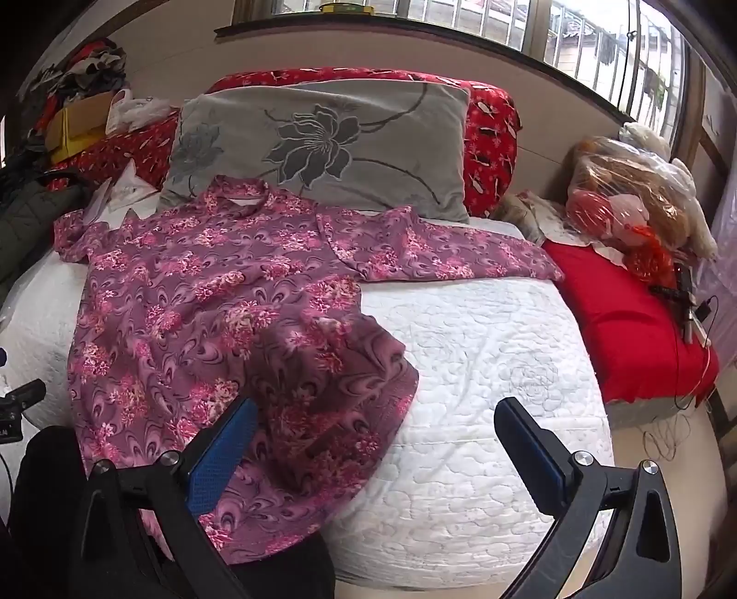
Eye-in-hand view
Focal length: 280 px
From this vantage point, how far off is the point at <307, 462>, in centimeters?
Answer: 19.2 centimeters
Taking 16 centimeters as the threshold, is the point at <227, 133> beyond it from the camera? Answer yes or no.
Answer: yes
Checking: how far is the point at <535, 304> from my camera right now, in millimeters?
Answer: 346 millimeters
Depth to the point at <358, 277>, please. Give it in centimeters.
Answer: 32.2 centimeters
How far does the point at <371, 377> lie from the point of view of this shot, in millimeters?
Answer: 167 millimeters
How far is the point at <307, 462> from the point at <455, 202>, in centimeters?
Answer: 48.0 centimeters
